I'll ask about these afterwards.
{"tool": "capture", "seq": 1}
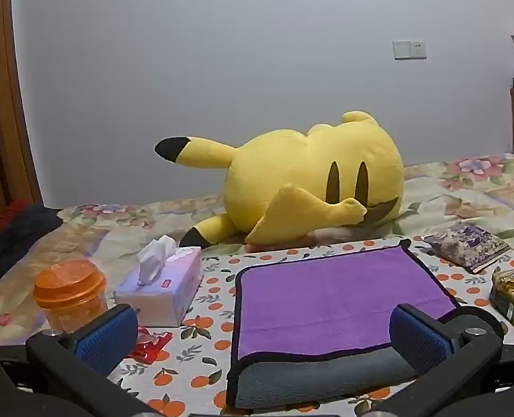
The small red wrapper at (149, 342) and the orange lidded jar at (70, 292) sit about 5.7 in from each other.
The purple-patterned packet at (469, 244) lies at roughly 22.2 in from the camera.
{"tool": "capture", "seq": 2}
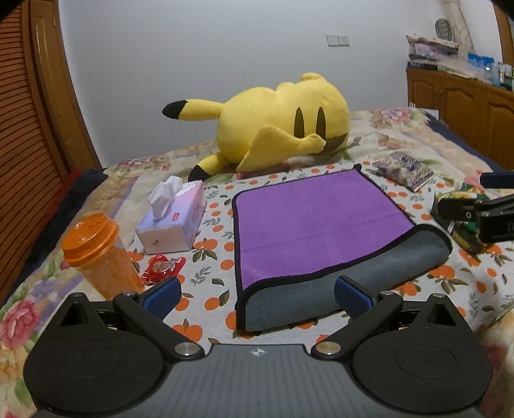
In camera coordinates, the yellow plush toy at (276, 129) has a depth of 20.2 in.
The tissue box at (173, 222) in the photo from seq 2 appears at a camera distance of 14.1 in.
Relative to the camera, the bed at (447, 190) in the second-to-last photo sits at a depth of 38.1 in.
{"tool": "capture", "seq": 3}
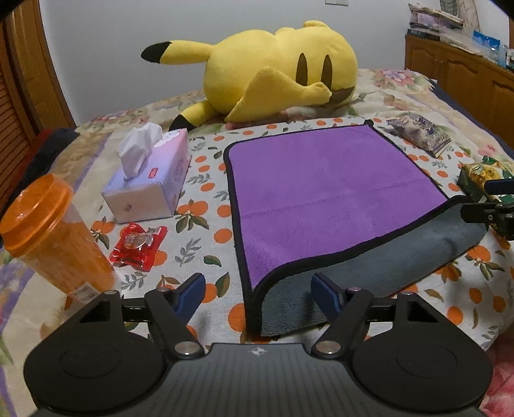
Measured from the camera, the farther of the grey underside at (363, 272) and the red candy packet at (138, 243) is the red candy packet.
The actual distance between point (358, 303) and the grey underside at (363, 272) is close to 4.3 in.
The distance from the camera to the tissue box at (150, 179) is 10.1 in.
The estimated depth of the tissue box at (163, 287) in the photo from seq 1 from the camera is 19.8 in.
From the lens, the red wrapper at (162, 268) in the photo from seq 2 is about 13.3 in away.
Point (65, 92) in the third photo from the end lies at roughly 69.3 in from the camera.
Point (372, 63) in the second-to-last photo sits 53.0 in from the camera.
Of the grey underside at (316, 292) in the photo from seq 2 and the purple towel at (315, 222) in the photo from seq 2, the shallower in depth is the grey underside.
